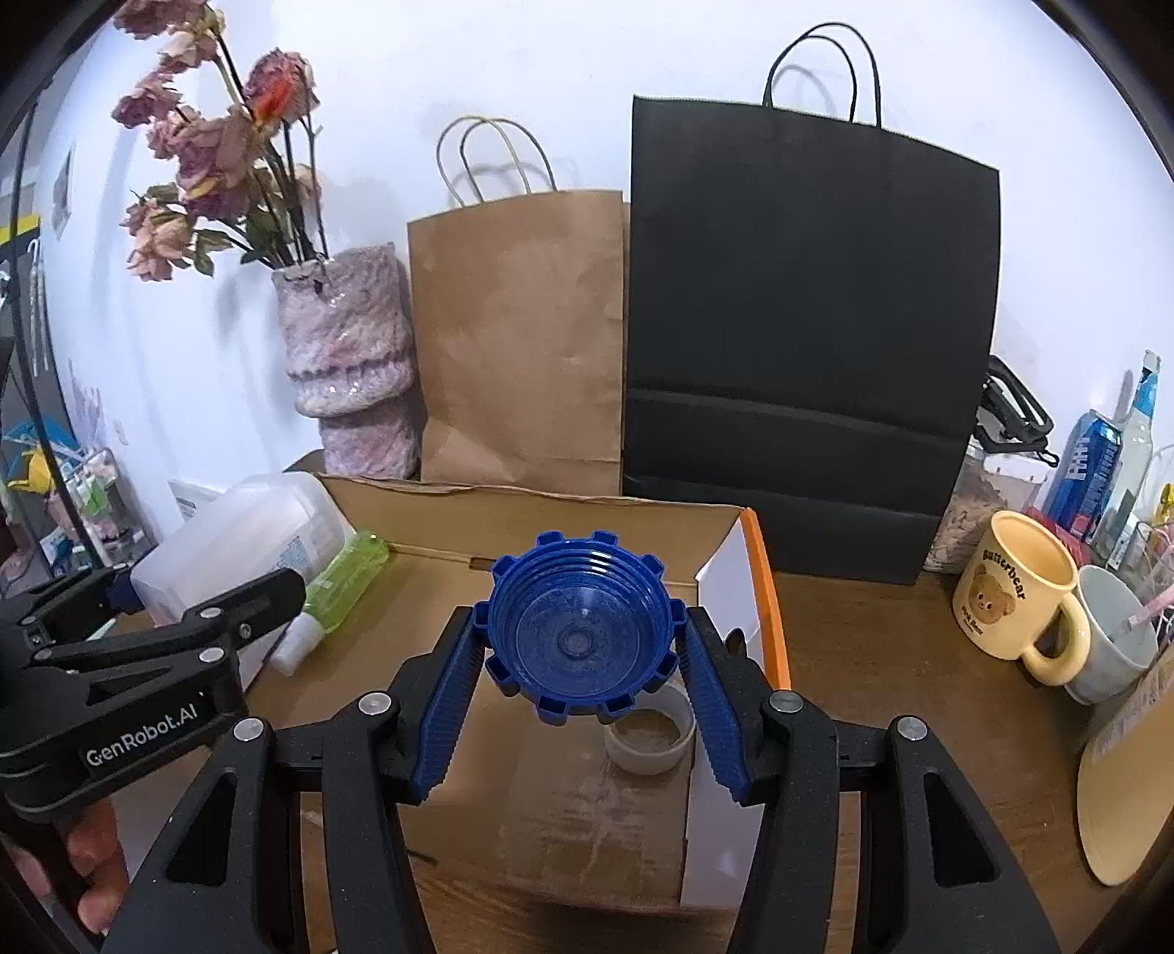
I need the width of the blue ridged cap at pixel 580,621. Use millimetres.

49 mm

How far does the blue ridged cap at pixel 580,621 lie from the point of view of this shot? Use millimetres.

113 mm

